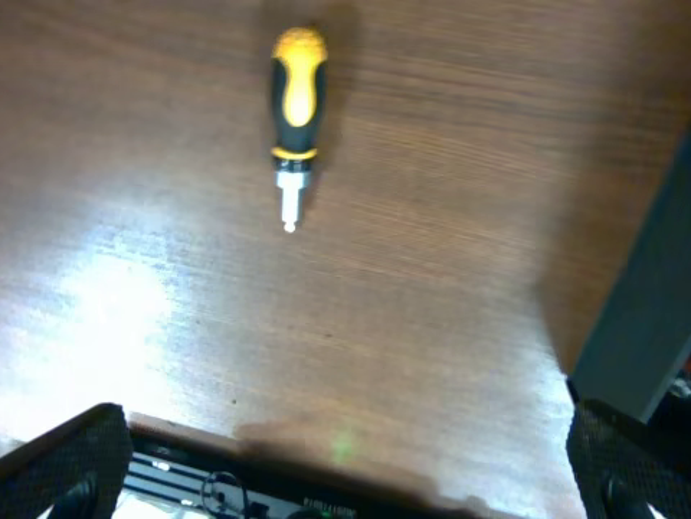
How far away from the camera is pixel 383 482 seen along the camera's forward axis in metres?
0.397

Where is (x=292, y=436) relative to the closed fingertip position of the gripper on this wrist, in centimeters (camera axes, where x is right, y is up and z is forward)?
(-4.5, -11.4, 29.7)

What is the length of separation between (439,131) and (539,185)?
6.6cm

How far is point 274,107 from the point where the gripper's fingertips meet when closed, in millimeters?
200

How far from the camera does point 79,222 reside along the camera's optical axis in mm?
340

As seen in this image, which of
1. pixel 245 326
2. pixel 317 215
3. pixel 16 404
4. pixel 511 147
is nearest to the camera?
pixel 511 147

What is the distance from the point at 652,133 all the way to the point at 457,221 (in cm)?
11.5

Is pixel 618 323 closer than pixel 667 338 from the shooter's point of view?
No

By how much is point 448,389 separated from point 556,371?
7.6 cm

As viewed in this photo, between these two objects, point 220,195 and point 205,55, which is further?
point 220,195

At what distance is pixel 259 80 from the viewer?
275 millimetres

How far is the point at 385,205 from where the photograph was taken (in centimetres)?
29.3

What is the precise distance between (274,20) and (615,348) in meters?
0.273

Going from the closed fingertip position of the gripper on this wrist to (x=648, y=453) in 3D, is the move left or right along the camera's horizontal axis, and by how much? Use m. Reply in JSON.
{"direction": "right", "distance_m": 0.046}

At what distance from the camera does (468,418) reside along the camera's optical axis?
1.154 ft

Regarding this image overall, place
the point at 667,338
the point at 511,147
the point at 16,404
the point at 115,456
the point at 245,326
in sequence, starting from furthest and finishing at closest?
the point at 16,404 > the point at 245,326 > the point at 511,147 > the point at 667,338 > the point at 115,456

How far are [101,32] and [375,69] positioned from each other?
16.6cm

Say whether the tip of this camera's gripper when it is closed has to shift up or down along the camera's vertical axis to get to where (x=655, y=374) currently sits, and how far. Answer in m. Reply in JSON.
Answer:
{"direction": "down", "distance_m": 0.023}

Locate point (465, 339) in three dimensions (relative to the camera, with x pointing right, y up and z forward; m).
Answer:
(0.084, -0.055, 0.323)

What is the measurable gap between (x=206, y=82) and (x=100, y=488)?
0.248 m

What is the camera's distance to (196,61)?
277mm

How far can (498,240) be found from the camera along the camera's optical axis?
0.289m

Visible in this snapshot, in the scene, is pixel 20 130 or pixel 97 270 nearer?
pixel 20 130

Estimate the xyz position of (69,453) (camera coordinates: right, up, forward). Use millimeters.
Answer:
(-45, -32, 76)

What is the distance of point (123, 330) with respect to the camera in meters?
0.376

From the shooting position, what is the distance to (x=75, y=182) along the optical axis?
326 mm

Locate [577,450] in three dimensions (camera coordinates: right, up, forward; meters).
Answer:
(0.047, -0.038, 0.092)
